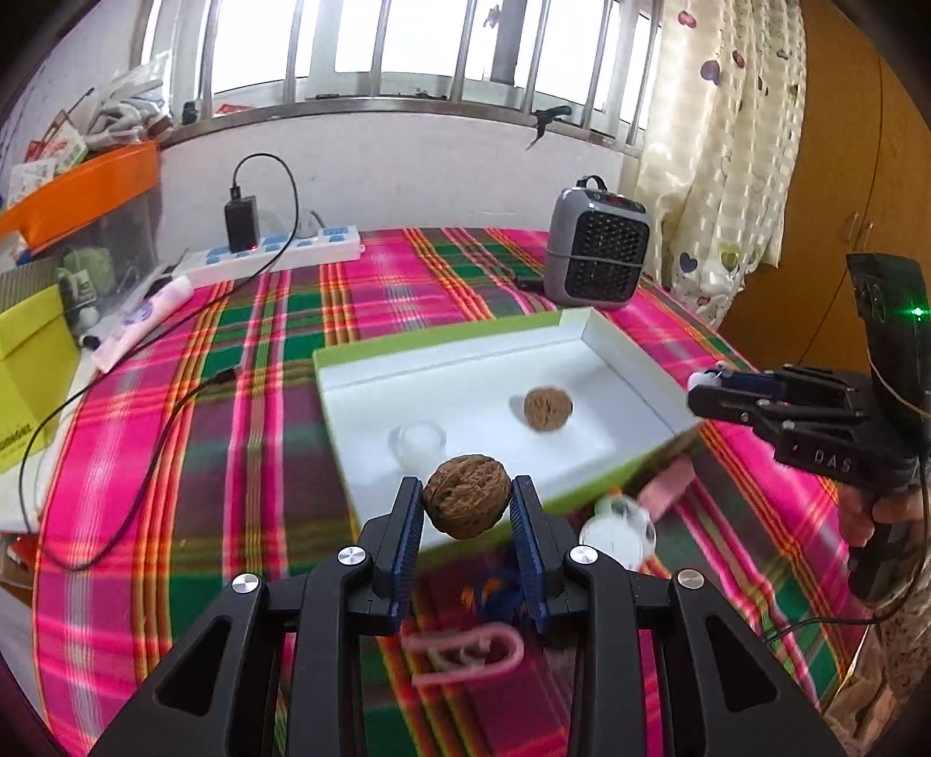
- Hey, how wide's the walnut at x=466, y=492? Give it in cm. Roughly is fine.
- 3 cm
- Kindly provide the distance between the pink clip at x=480, y=637 and the walnut at x=466, y=492. Give it in cm. Roughly is fine.
- 7 cm
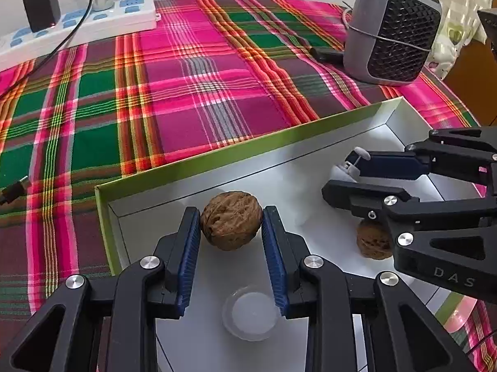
- Kindly provide the distance between the walnut at x=231, y=218 and the power strip at x=135, y=14. Give it in cm. Roughly is fine.
- 27 cm
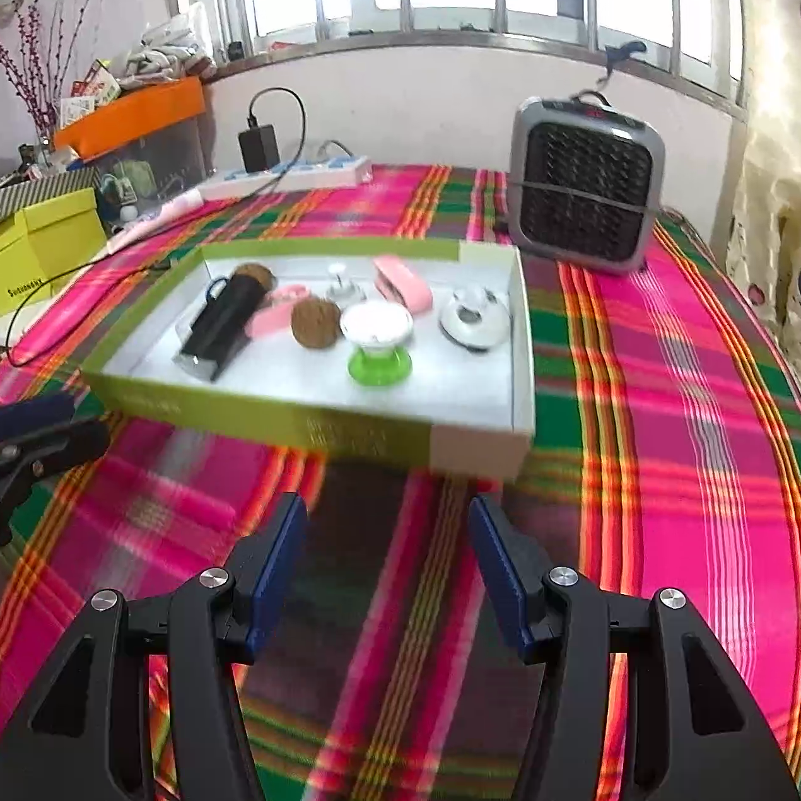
- Kindly provide the distance between the grey fan heater at x=588, y=164 and the white round gadget at x=475, y=321. Give it in cm. Roughly is fine.
- 15 cm
